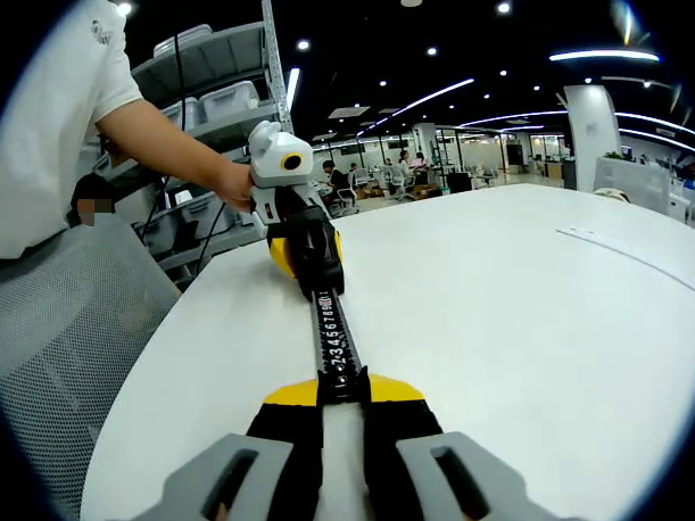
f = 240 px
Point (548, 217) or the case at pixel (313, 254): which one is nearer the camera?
the case at pixel (313, 254)

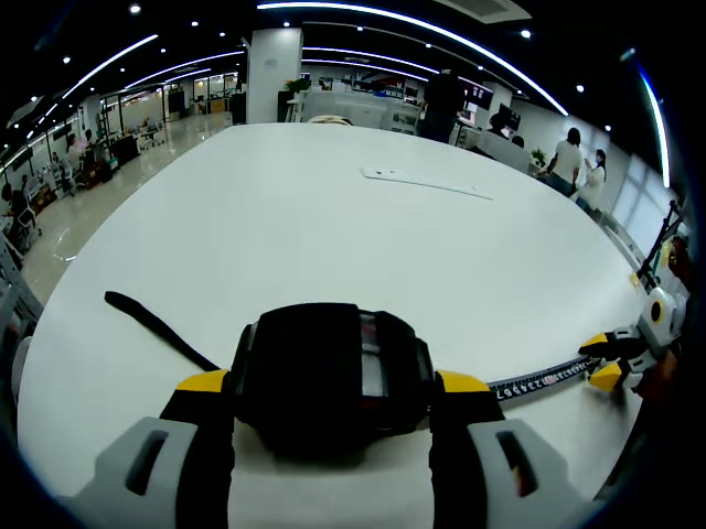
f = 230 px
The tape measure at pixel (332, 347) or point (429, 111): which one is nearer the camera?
the tape measure at pixel (332, 347)

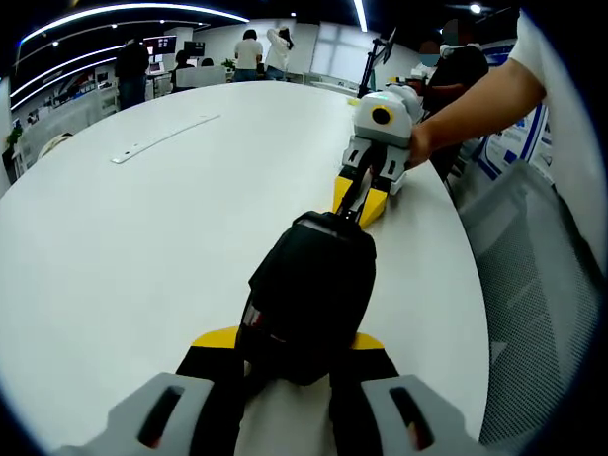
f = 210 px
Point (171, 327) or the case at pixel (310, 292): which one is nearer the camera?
the case at pixel (310, 292)

